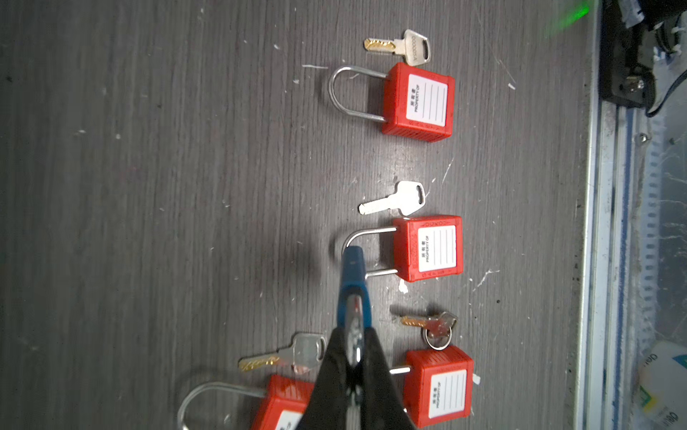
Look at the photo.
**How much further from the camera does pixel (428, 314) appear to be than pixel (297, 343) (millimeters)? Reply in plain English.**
Approximately 33 millimeters.

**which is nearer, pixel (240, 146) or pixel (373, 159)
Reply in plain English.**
Going with pixel (240, 146).

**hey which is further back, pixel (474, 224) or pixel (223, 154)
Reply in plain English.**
I think pixel (474, 224).

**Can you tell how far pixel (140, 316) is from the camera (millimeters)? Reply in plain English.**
The camera is 127 millimeters from pixel (140, 316).

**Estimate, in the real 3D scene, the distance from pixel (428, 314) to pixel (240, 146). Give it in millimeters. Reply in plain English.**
Best guess: 173 millimeters.

